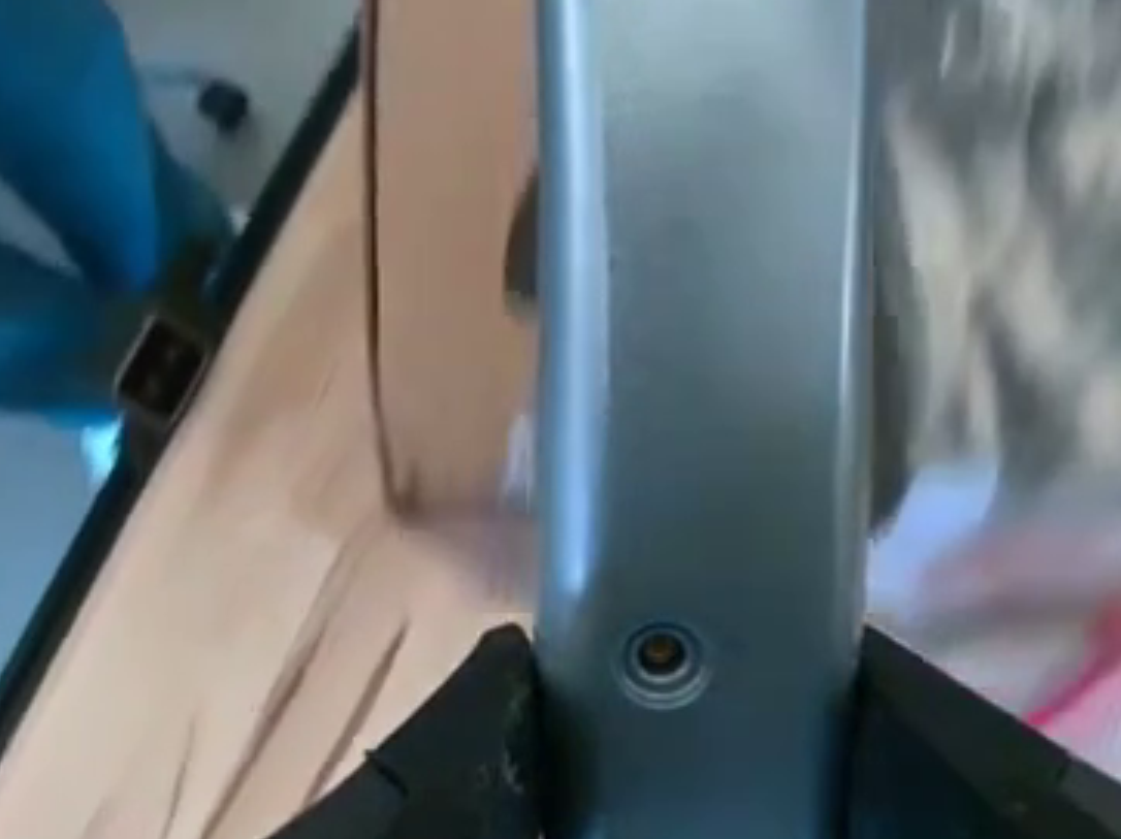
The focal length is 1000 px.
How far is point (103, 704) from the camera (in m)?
0.429
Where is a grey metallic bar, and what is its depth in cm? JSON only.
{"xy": [701, 60], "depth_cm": 7.9}
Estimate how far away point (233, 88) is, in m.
1.371
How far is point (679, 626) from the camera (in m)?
0.089
